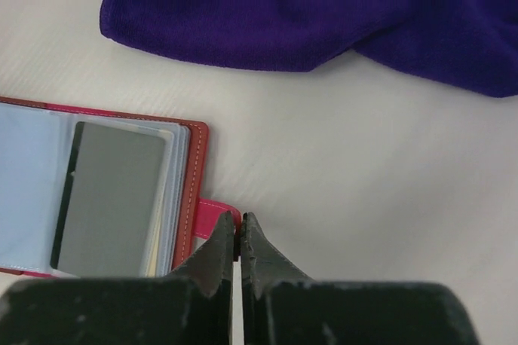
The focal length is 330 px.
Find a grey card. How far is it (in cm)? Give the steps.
Pixel: (102, 237)
Edge pixels: (69, 197), (153, 213)
Size in pixels = √((153 - 69)² + (213 - 197)²) = 86 px
Actual size ≈ 5.0 cm
Depth = focal length · actual size / size in pixels = 330 · 5.0 / 86 = 19.2 cm
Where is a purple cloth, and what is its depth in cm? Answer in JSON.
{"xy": [482, 45], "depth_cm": 15.3}
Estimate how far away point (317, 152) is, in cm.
18.4
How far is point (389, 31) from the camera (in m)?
0.162
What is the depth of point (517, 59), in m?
0.155
